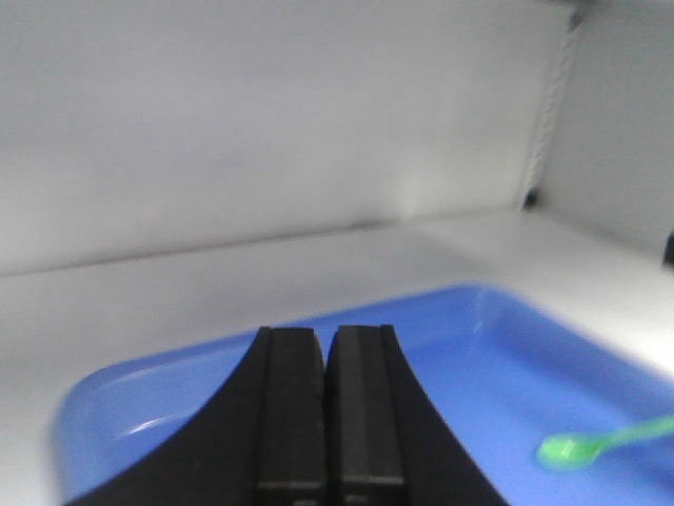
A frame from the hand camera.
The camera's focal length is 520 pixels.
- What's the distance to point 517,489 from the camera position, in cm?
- It's about 26.9 cm away.
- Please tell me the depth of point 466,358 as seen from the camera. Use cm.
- It's about 37.0 cm away.
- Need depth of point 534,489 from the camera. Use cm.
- Its depth is about 27.0 cm.
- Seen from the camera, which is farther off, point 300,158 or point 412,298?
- Point 300,158, it's more distant.
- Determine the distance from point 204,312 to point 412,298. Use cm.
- It's about 15.9 cm.
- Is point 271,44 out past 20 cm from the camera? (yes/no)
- Yes.
